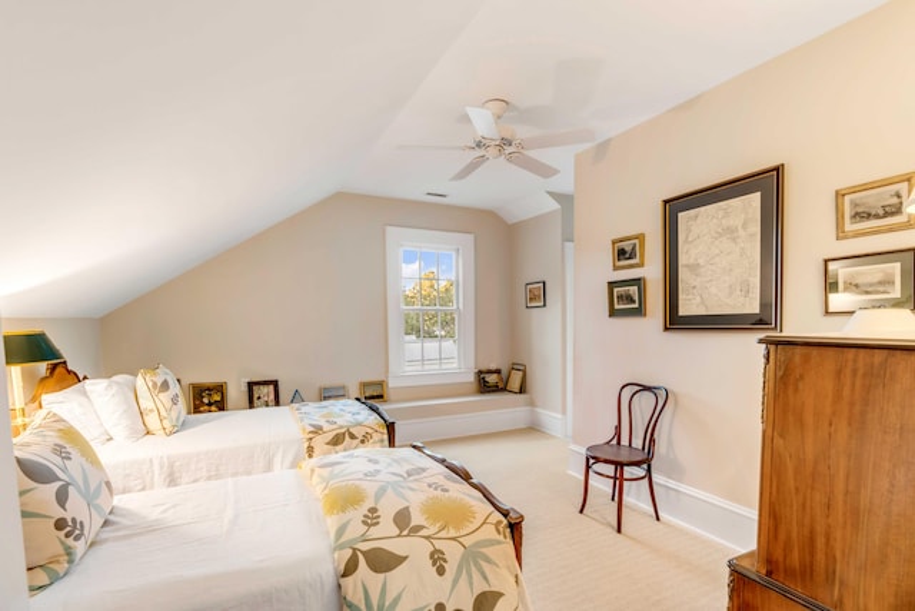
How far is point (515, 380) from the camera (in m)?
5.268
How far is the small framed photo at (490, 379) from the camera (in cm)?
527.7
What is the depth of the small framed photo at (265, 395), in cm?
420.3
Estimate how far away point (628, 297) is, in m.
3.033
